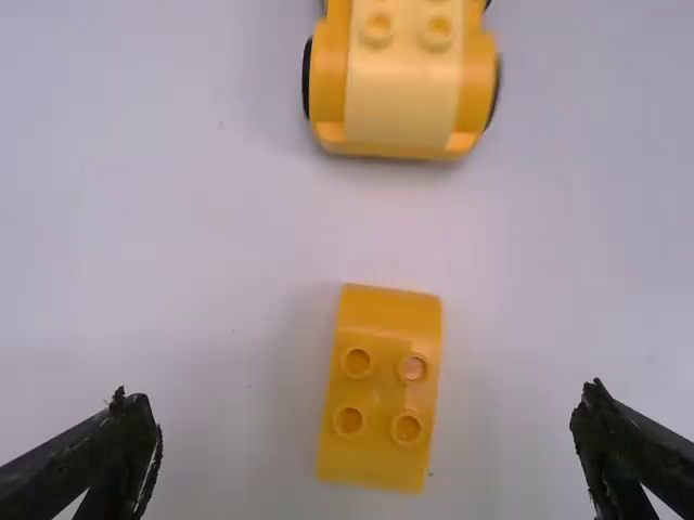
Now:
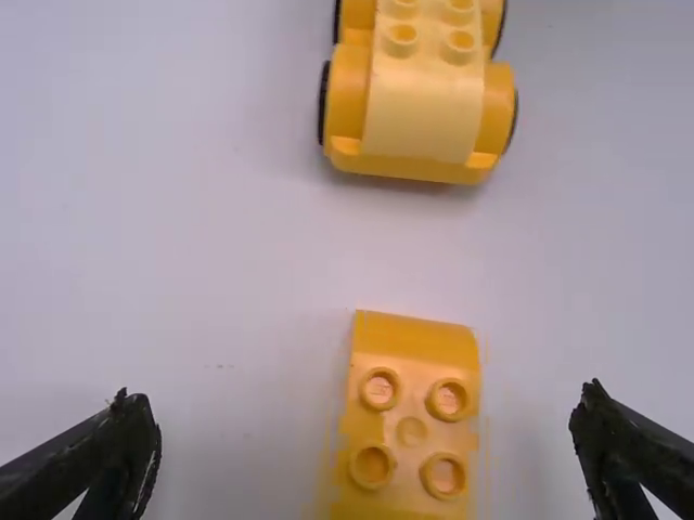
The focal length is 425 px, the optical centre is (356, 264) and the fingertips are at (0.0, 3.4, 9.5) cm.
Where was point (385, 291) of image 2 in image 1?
[371, 260]
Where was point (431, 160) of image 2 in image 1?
[411, 143]
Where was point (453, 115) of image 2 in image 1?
[430, 103]
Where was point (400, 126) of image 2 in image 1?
[379, 115]
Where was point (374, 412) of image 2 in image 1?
[351, 379]
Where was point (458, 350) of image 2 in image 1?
[423, 324]
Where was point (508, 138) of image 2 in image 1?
[489, 115]
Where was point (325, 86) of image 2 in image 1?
[308, 65]
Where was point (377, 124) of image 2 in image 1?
[357, 114]
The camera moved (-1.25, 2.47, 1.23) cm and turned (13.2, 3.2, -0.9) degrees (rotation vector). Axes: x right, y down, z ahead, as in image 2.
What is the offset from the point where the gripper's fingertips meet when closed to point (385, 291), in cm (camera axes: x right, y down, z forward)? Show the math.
Match in image 1: (371, 260)
Lens distortion: small
Without the rotation = (371, 260) rotated by (-13.2, -3.2, 0.9) degrees = (347, 360)
Shift in y = 360 - 291 = 69 px
Pixels from centre = 360 - 264 = 96 px
Depth = (focal length × move down - pixels from centre × move ahead) / shift = (425 × 2.47 - 96 × 1.23) / 69 = (1049.75 - 118.08) / 69 = 931.67 / 69 = 13.5 cm
Right of the camera = (x - centre x) × depth / focal length = (385 - 356) × 13.5 / 425 = 0.9 cm
Down from the camera = (y - centre y) × depth / focal length = (291 - 264) × 13.5 / 425 = 0.9 cm
Offset = (right, down, depth) - fingertips = (0.9, 0.9, 13.5) - (0.0, 3.4, 9.5) = (0.9, -2.5, 4.0) cm
If I closed now, would that point be between the fingertips? no
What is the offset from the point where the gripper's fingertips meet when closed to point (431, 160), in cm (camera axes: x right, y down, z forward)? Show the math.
Match in image 1: (411, 143)
Lens distortion: small
Without the rotation = (411, 143) rotated by (-13.2, -3.2, 0.9) degrees = (386, 245)
Shift in y = 245 - 160 = 85 px
Pixels from centre = 245 - 264 = -19 px
Depth = (focal length × move down - pixels from centre × move ahead) / shift = (425 × 2.47 - (-19) × 1.23) / 85 = (1049.75 - (-23.37)) / 85 = 1073.12 / 85 = 12.6 cm
Right of the camera = (x - centre x) × depth / focal length = (431 - 356) × 12.6 / 425 = 2.2 cm
Down from the camera = (y - centre y) × depth / focal length = (160 - 264) × 12.6 / 425 = -3.1 cm
Offset = (right, down, depth) - fingertips = (2.2, -3.1, 12.6) - (0.0, 3.4, 9.5) = (2.2, -6.5, 3.1) cm
If I closed now, would that point be between the fingertips? no
